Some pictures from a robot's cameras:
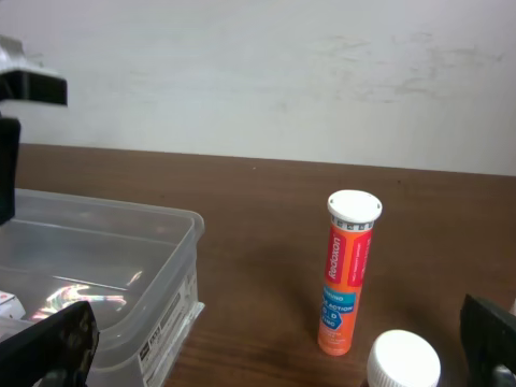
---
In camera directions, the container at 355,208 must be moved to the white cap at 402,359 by 0.1 in right, 2.5 in down and 2.7 in back.
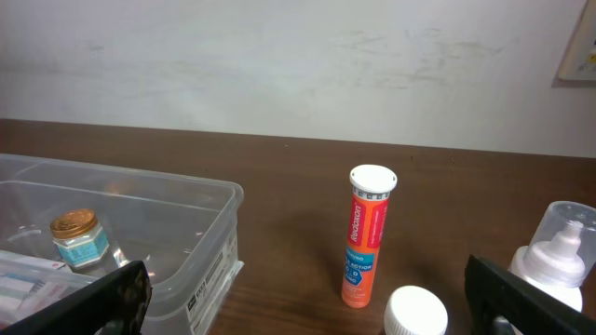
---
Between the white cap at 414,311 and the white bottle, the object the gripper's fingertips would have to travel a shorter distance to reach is the white cap.
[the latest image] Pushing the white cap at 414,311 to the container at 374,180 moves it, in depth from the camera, farther
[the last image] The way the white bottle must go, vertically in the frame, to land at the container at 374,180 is up.
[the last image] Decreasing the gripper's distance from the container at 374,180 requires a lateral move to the right.
